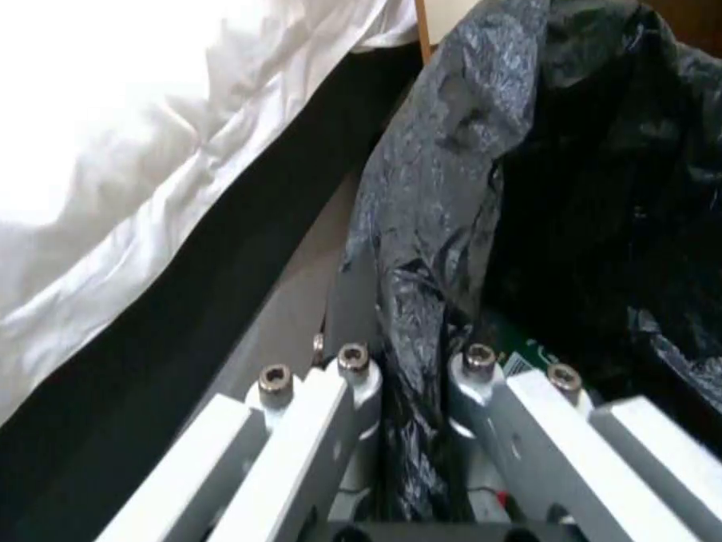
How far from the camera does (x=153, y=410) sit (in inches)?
12.79

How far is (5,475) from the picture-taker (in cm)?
23.0

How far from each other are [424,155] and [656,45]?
10.2cm

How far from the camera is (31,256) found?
0.656 feet

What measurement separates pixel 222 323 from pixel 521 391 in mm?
349

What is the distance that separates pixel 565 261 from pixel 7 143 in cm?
27.9

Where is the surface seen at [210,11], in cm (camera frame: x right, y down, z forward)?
(-11.1, -14.3, 28.1)

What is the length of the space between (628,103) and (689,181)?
39mm

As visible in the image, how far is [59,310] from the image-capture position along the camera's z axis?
0.221 m

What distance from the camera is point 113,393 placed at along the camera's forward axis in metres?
0.287

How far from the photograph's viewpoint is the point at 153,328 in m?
0.313

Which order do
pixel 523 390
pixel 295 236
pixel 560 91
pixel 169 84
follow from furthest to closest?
pixel 295 236
pixel 169 84
pixel 560 91
pixel 523 390

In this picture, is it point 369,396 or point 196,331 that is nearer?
point 369,396

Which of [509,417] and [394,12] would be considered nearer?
[509,417]

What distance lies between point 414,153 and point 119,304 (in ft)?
0.732

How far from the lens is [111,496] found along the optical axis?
0.978 ft

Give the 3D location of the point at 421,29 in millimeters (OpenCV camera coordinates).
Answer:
(85, -257, 549)

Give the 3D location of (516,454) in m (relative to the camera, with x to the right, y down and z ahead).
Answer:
(0.034, 0.030, 0.086)

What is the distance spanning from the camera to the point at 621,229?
0.603 feet

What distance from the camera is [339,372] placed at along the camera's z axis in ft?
0.331

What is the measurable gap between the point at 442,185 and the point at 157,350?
11.33 inches

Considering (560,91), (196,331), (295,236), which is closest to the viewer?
(560,91)

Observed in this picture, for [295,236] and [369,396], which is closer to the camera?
[369,396]
